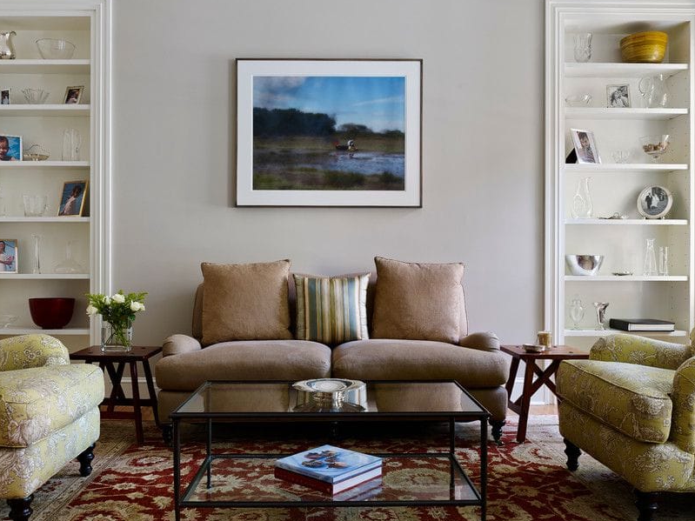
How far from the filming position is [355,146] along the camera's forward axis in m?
4.40

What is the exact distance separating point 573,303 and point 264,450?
247 centimetres

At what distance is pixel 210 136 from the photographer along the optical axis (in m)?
4.37

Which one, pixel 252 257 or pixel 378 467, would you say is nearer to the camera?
pixel 378 467

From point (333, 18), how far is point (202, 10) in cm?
88

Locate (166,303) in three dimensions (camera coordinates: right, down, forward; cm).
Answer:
(-120, 29, 439)

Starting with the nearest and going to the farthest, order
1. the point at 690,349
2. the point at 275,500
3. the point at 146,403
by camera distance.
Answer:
1. the point at 275,500
2. the point at 690,349
3. the point at 146,403

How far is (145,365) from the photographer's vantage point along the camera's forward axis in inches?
141

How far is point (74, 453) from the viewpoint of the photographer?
2.69m

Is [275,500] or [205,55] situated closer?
[275,500]

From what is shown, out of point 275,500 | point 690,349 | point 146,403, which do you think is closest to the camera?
point 275,500

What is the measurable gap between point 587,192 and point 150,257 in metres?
3.03

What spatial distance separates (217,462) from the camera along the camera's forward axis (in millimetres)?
2704

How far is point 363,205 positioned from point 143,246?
1.48 m

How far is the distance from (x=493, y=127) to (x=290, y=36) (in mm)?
1489

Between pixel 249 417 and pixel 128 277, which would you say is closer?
pixel 249 417

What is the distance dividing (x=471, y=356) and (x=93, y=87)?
295cm

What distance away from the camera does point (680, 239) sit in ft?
15.0

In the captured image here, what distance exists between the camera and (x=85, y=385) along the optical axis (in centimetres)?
276

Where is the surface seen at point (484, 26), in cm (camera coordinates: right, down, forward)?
(91, -156, 442)

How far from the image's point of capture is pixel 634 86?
15.5 ft

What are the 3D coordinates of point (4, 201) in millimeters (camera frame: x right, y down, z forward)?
(-2380, -411, 4538)

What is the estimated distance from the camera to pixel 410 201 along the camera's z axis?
4422 millimetres
